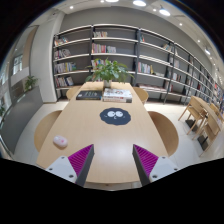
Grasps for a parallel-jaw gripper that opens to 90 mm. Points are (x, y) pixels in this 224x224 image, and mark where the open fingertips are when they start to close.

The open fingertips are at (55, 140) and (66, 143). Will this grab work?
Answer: No

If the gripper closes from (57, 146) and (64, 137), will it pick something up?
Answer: Yes

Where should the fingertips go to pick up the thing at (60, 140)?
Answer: [[57, 147], [64, 136]]

